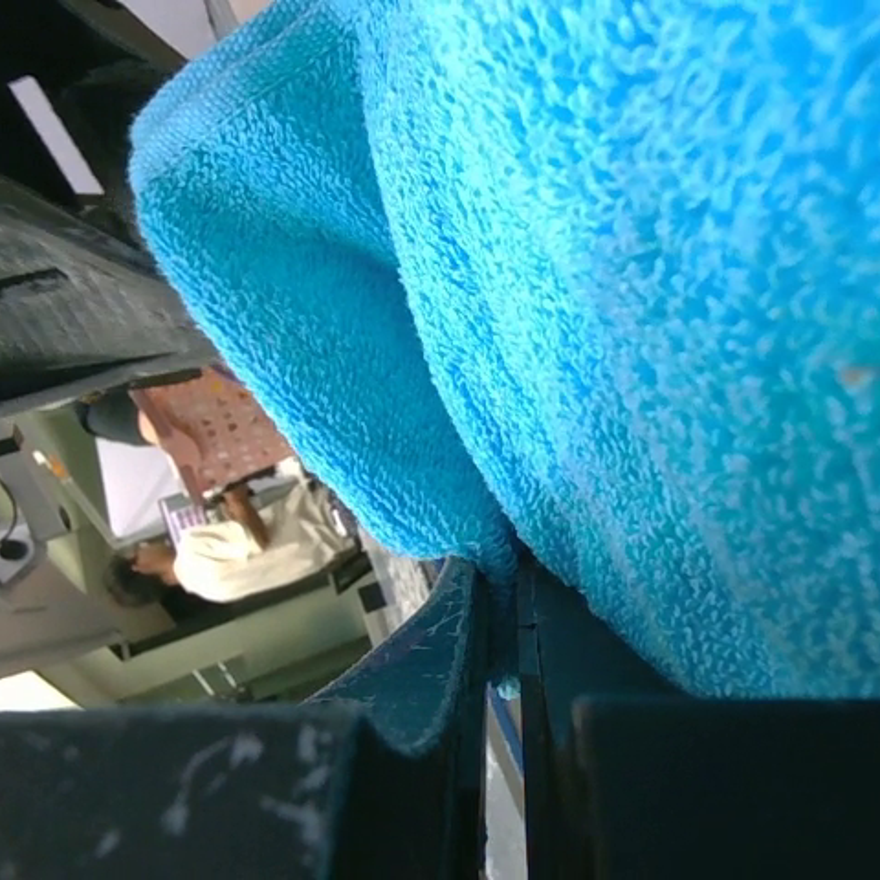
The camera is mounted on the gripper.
<question>Is 6 centimeters more than the distance from the fingertips to the plain turquoise terry towel seen at [781, 301]?</question>
<answer>no</answer>
